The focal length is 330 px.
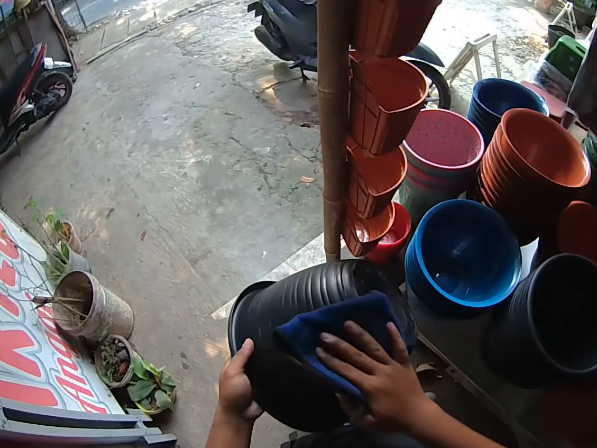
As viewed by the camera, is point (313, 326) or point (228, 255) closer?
point (313, 326)

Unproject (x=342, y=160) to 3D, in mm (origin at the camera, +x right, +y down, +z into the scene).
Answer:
(82, -120, 600)

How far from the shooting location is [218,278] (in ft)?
5.36

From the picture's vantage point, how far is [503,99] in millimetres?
961

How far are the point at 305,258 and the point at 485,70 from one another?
2.34 m

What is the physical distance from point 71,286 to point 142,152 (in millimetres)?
1173

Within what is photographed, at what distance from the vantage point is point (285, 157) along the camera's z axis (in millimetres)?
2029

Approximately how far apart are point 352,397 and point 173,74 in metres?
3.08

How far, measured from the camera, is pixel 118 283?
1659 millimetres

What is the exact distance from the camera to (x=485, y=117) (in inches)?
36.46

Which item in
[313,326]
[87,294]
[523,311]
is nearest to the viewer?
[313,326]

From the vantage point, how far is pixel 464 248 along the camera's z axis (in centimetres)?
84.2

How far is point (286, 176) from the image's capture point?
6.408 ft

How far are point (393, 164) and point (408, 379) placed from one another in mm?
434

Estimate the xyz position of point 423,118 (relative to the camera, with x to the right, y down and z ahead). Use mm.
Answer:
(393, -334, 941)

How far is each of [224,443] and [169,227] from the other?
161.9cm

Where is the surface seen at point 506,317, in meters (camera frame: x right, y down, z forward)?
(0.483, 0.233, 0.636)

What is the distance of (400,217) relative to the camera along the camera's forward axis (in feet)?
3.25

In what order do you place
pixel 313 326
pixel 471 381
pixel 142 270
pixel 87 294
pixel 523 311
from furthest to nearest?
pixel 142 270 → pixel 87 294 → pixel 471 381 → pixel 523 311 → pixel 313 326

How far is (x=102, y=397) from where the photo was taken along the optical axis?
1103 millimetres

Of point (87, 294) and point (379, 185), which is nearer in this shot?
point (379, 185)

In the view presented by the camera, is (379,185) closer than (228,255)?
Yes

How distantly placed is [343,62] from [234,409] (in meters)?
0.51
